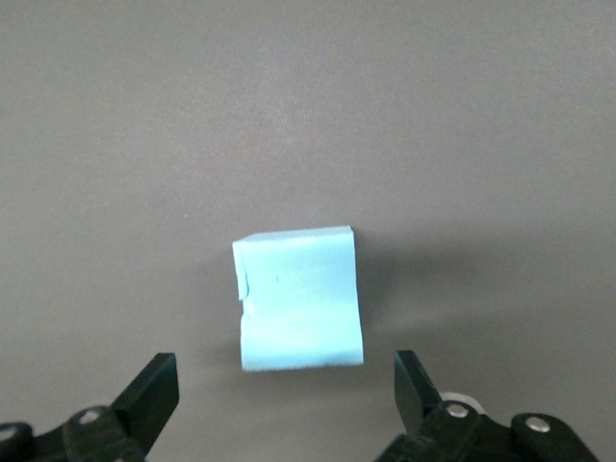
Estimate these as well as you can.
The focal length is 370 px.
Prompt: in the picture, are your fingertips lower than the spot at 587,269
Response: Yes.

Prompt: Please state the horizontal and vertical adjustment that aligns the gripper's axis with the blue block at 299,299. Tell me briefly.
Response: It's 0.5 centimeters right and 3.3 centimeters up.

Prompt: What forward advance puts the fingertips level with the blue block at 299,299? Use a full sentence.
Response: Along the gripper's pointing direction, the blue block at 299,299 lies ahead of the fingertips by 0.6 centimeters.

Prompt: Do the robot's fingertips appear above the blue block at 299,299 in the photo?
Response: No.

